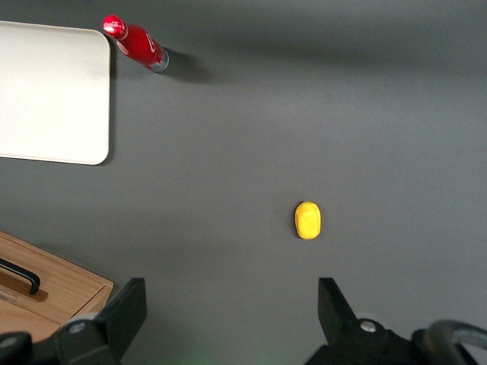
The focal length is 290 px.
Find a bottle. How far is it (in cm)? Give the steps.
Pixel: (135, 43)
Endpoints: (124, 54), (145, 31)
Size in pixels = √((145 - 124)² + (54 - 31)²) = 31 px
Real size ≈ 5.1 cm
Depth = focal length × real size / size in pixels = 290 × 5.1 / 31 = 47.7 cm
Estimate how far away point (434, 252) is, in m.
0.646
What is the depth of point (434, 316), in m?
0.670
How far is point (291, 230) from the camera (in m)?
0.637
